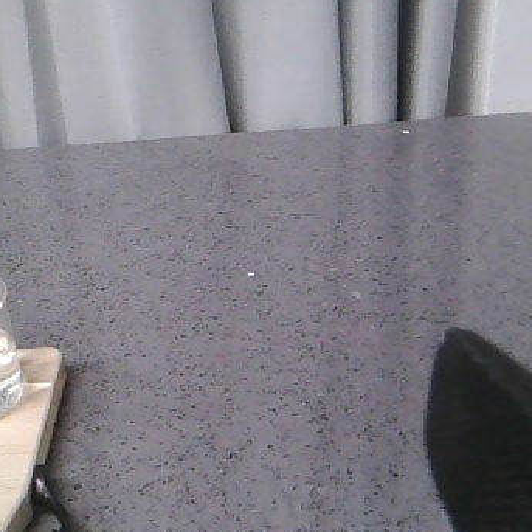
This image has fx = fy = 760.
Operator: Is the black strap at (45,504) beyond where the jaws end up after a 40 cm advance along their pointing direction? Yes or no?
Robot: no
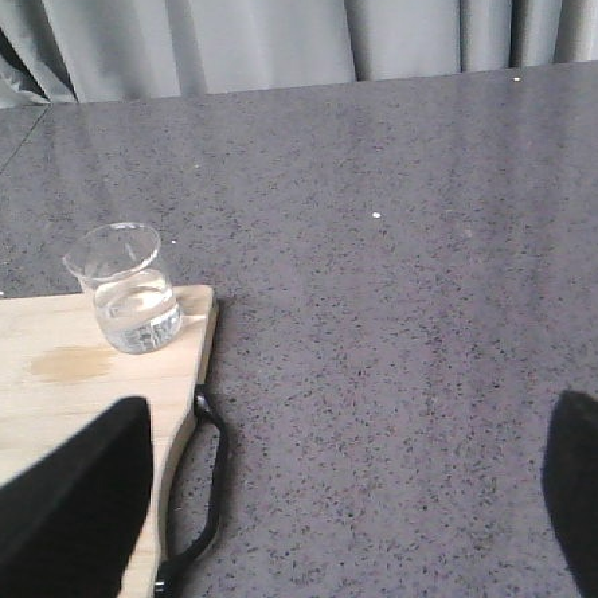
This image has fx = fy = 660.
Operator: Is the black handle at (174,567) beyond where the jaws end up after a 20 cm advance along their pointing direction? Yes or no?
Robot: no
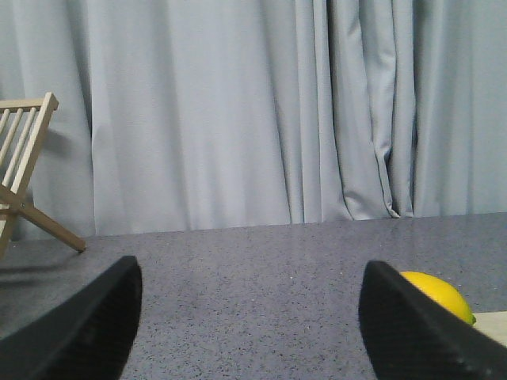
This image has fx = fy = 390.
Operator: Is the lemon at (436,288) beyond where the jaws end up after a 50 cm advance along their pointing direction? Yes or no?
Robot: no
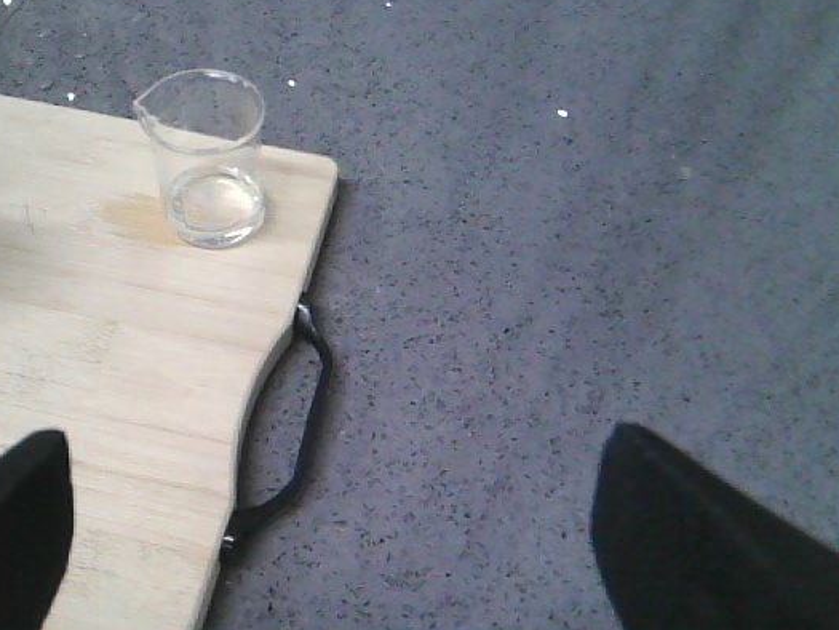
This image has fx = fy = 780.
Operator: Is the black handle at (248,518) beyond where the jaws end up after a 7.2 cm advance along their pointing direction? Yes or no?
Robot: yes
